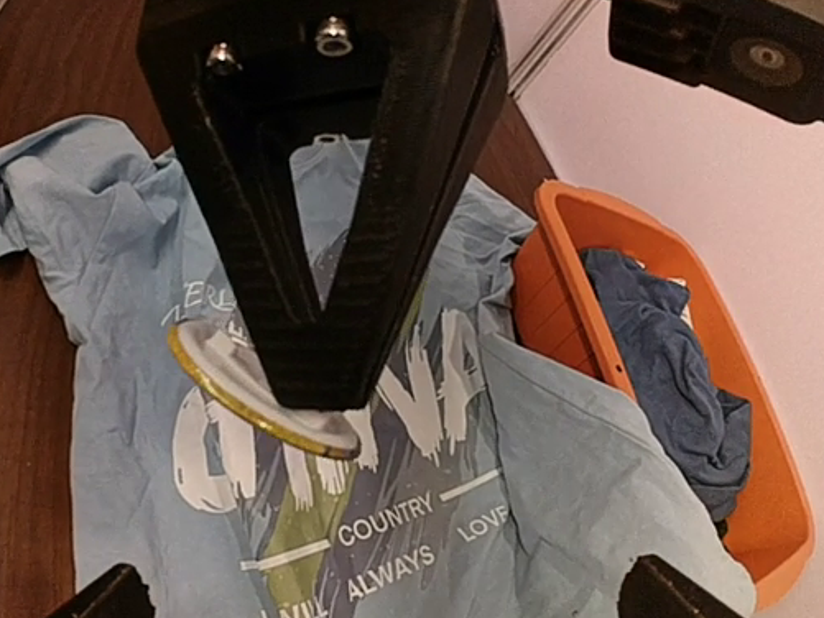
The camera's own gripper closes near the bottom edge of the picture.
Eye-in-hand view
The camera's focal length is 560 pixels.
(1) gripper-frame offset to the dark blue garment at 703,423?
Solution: Right 27.5 centimetres, down 17.5 centimetres and forward 28.0 centimetres
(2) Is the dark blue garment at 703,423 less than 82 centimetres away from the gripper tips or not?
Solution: Yep
